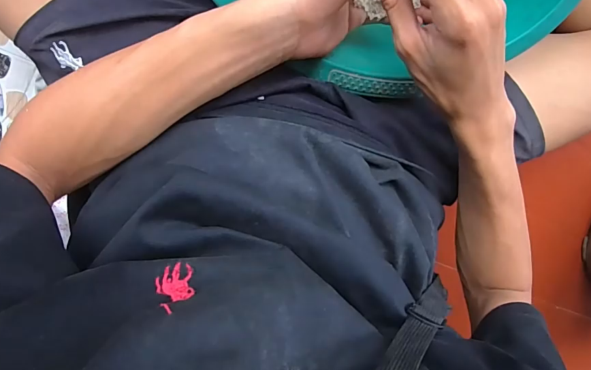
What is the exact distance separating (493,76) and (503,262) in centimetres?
18.5

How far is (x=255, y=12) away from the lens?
0.791 ft

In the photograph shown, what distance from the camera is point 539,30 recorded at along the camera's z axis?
0.296 m

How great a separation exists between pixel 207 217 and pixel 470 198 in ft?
0.698

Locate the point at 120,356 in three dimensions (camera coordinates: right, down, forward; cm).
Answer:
(-7.2, 7.0, 15.1)

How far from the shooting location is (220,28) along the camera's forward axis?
0.243m

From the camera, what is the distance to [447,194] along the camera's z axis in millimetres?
366

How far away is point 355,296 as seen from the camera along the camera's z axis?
0.285 meters

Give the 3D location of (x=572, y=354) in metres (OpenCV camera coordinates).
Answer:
(0.622, 0.380, 0.734)

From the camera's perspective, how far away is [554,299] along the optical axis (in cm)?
62.4

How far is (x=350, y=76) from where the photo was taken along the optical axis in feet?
1.029

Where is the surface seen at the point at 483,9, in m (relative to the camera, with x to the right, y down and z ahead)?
(0.111, -0.104, 0.215)

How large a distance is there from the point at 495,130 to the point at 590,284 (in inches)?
21.42

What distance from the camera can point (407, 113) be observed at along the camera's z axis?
1.120 feet

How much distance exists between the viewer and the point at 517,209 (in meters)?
0.330

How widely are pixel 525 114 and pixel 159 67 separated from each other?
0.325 metres

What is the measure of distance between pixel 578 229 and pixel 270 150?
56.5 cm
